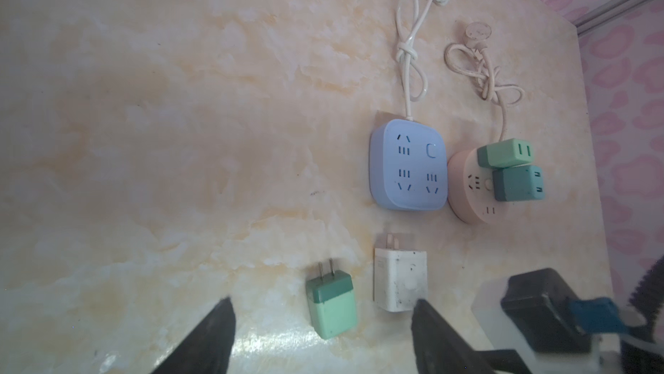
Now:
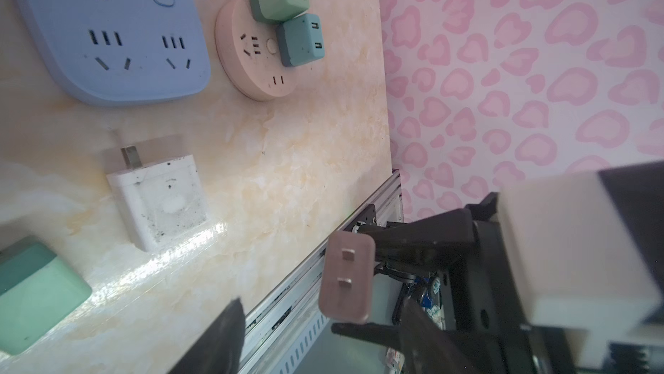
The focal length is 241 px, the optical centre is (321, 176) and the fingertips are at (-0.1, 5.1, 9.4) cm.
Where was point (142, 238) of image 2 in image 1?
[388, 299]
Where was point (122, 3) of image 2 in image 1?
[414, 156]
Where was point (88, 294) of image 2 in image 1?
[357, 322]
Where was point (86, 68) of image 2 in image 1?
[393, 187]
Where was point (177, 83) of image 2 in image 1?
[428, 201]
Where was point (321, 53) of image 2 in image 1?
[541, 196]
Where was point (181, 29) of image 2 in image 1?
[437, 170]
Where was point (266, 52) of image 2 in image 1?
[483, 188]
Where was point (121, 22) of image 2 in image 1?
[412, 165]
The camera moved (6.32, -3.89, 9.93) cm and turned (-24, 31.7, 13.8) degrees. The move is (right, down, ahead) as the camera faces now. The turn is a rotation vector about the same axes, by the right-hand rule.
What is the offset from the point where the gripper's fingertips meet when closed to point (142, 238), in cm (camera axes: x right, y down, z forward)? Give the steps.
In image 1: (388, 299)
Lens distortion: small
With the camera's turn undone = (388, 299) rotated by (24, -31.7, -13.8) degrees = (264, 185)
Shift in x = 264 - 142 = 122 px
Pixels from centre = 264 - 321 = -57 px
Depth = (focal length × move right - pixels from centre × move ahead) / shift = (241 × 6.32 - (-57) × 9.93) / 122 = (1523.12 - (-566.01)) / 122 = 2089.13 / 122 = 17.1 cm
Right of the camera ≈ -12.7 cm
Down from the camera ≈ 4.1 cm
Offset = (right, down, depth) - fingertips = (-12.7, 4.1, 17.1) - (-0.1, 5.1, 9.4) = (-12.6, -1.0, 7.7) cm
Would closing now pinch that exact spot? no
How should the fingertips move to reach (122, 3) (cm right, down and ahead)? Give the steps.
In image 1: (414, 156)
Lens distortion: small
With the camera's turn undone = (414, 156) rotated by (24, -31.7, -13.8) degrees = (256, 38)
Shift in x = 256 - 122 = 134 px
Pixels from centre = 256 - 321 = -65 px
Depth = (focal length × move right - pixels from centre × move ahead) / shift = (241 × 6.32 - (-65) × 9.93) / 134 = (1523.12 - (-645.45)) / 134 = 2168.57 / 134 = 16.2 cm
Right of the camera ≈ -13.4 cm
Down from the camera ≈ -11.0 cm
Offset = (right, down, depth) - fingertips = (-13.4, -11.0, 16.2) - (-0.1, 5.1, 9.4) = (-13.3, -16.1, 6.8) cm
Would closing now pinch that exact spot? no
